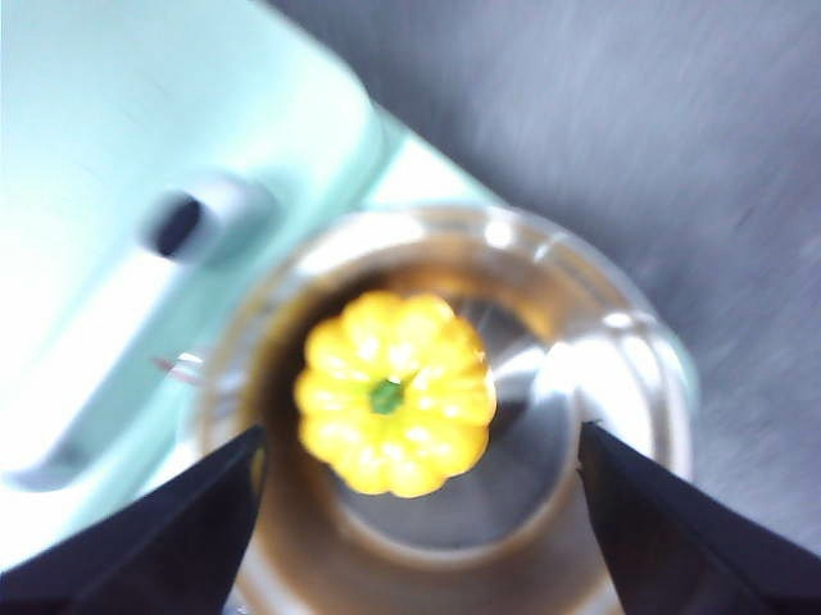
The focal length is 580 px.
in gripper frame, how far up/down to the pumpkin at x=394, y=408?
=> down 3.9 centimeters
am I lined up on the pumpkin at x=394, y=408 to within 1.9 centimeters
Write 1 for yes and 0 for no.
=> 0
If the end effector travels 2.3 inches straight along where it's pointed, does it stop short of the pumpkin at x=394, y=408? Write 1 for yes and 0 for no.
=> 1
